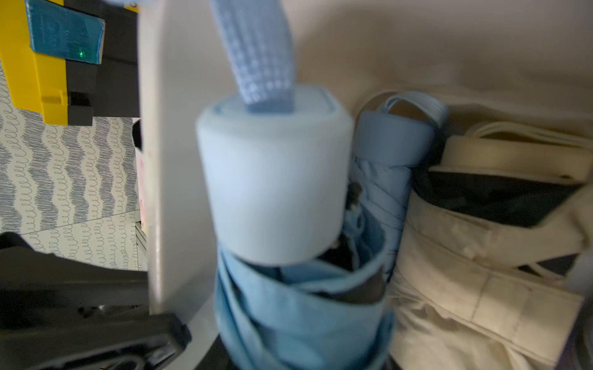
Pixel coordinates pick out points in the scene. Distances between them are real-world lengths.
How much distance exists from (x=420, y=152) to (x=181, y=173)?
106mm

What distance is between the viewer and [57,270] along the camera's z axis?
3.35 inches

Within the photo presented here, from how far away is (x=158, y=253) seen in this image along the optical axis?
0.068m

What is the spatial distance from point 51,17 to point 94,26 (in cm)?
3.2

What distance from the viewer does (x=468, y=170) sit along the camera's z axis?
0.089 metres

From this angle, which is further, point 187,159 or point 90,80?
point 90,80

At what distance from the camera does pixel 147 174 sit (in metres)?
0.062

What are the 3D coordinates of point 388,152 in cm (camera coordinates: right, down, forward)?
(4.7, -1.3, 10.4)

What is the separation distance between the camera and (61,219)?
53.4 centimetres

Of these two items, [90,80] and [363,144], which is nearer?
[363,144]

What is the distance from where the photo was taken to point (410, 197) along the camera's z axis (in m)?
0.107

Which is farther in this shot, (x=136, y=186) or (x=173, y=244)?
(x=136, y=186)

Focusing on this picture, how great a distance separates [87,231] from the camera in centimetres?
58.3

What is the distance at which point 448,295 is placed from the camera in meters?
0.096

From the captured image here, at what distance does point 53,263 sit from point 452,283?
0.569ft

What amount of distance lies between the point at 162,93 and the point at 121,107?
0.422 meters

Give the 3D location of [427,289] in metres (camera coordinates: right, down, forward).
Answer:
(0.065, 0.050, 0.101)
